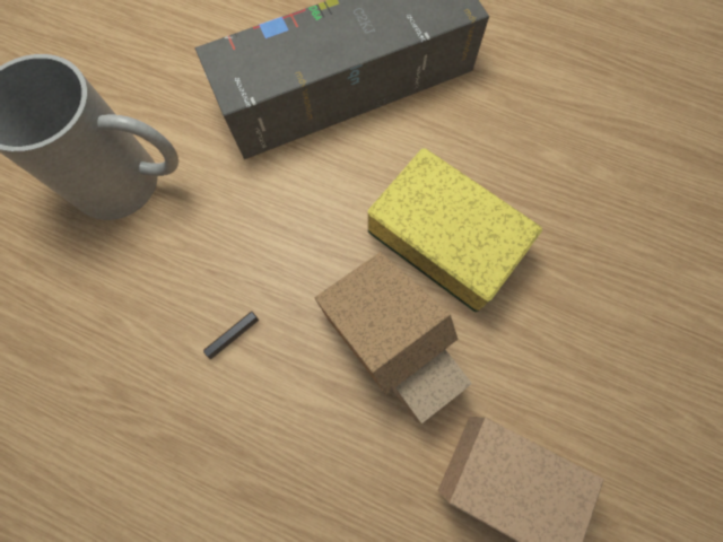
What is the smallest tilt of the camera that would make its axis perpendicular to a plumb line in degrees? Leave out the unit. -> 73
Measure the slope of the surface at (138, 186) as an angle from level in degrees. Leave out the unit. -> 90
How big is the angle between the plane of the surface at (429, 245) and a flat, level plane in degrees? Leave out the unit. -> 1
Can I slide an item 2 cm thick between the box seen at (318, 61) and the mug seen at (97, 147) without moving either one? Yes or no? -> yes
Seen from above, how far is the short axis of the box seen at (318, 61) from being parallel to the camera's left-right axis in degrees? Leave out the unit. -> 67
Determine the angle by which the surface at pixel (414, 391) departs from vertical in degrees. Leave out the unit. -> 90
